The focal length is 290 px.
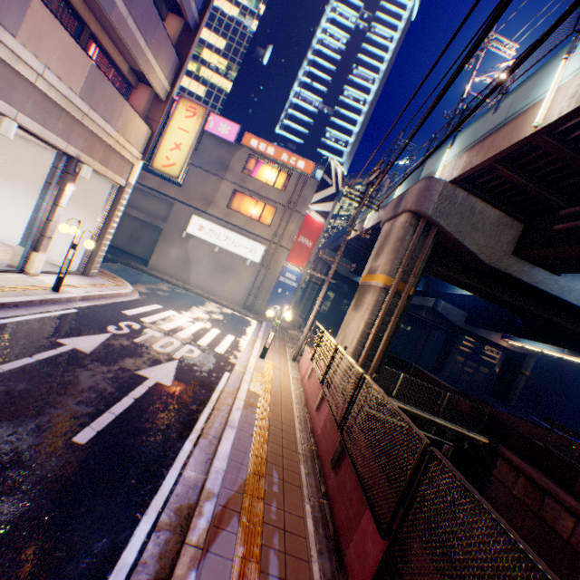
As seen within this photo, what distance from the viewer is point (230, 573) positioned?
3.23 metres

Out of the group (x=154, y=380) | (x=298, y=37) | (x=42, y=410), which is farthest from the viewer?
(x=298, y=37)

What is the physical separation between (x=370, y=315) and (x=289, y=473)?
7.69m

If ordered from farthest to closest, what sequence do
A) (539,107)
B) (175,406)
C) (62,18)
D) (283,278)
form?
(283,278), (62,18), (539,107), (175,406)

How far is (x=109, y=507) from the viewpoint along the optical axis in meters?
3.60

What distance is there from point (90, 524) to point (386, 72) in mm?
65170

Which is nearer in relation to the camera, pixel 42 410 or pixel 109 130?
pixel 42 410

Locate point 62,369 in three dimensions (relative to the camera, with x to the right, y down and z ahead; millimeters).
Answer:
(-4630, 1617, 5914)

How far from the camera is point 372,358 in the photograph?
12.0 meters

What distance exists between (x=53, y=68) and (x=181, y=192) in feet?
50.6

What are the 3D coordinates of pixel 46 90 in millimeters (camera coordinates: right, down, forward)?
(-6418, -5270, 7648)

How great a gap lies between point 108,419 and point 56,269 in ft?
31.9

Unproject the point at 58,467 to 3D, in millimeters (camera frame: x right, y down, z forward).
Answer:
(-3057, 2339, 3828)

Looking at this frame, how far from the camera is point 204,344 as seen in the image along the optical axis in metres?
11.1

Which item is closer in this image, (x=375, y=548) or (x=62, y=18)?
(x=375, y=548)

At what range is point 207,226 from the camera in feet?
74.0

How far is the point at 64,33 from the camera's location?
7414 mm

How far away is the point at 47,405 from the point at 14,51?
7.83 m

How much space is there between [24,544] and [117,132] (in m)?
11.8

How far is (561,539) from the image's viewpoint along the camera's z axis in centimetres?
1034

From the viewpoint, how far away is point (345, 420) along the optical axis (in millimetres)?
5277

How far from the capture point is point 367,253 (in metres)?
28.9

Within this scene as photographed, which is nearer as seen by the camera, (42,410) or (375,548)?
(375,548)
